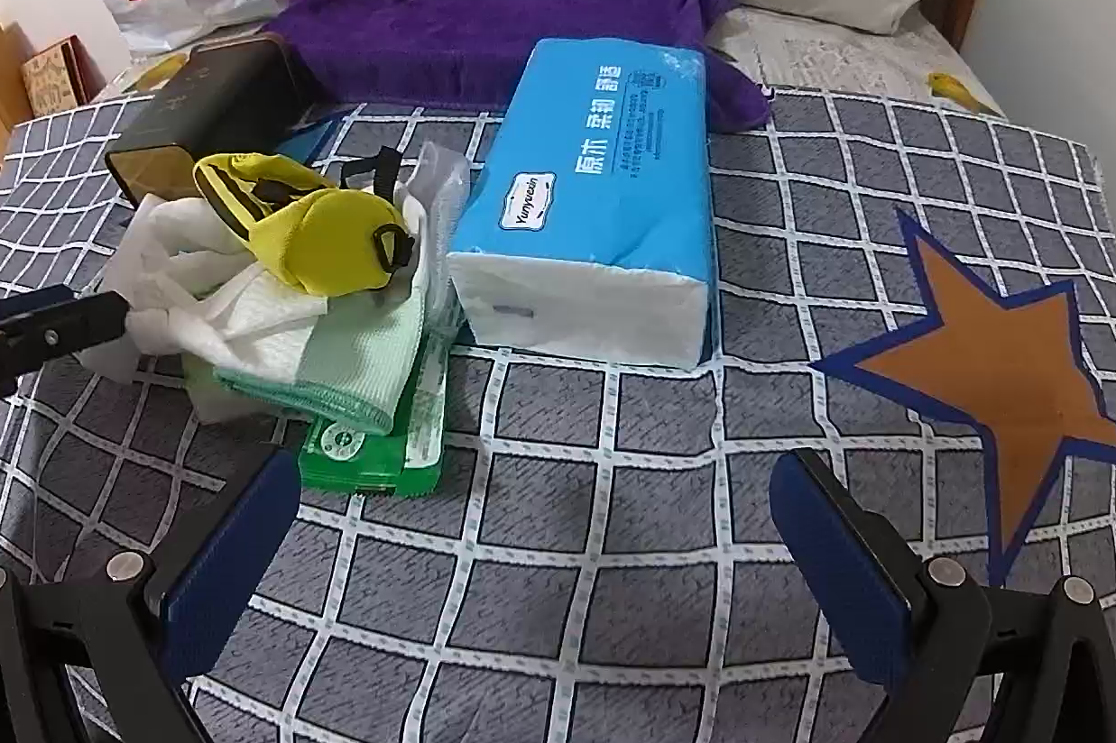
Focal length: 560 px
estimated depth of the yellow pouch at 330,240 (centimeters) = 19
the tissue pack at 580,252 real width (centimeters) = 8
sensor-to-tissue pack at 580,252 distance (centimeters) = 17
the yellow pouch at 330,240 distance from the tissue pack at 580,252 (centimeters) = 9
